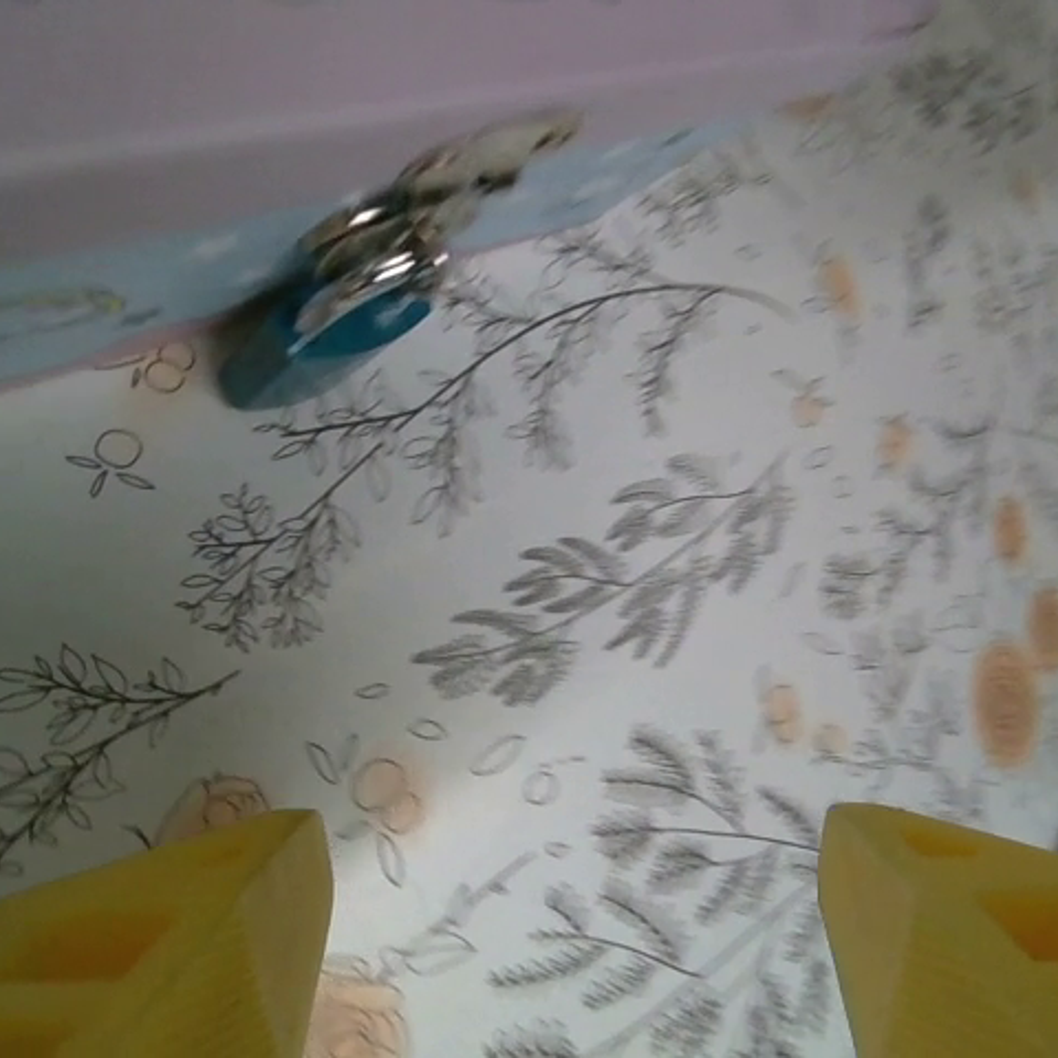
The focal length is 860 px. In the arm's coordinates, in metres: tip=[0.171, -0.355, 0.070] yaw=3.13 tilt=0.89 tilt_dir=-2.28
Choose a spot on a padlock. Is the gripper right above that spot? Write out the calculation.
Padlock: pixel (344, 316)
Going straight down, the gripper lands at: (364, 799)
Gap right in the image ≈ -0.020 m
Gap up in the image ≈ 0.064 m
Image right, in the arm's axes = (cos(yaw), sin(yaw)) = (cos(3.13), sin(3.13)) = (-1.000, 0.012)
Image up, in the arm's axes = (-sin(yaw), cos(yaw)) = (-0.012, -1.000)
Move = gap right × image right + gap up × image up = -0.020 × (-1.000, 0.012) + 0.064 × (-0.012, -1.000) = (0.019, -0.064) m
Target = tip + move = (0.171, -0.355) + (0.019, -0.064) = (0.190, -0.419) m
Distance to move = √(0.019² + (-0.064)²) = 0.067 m
Lined up (within 0.02 m)? 0.067 ≥ 0.02, so no
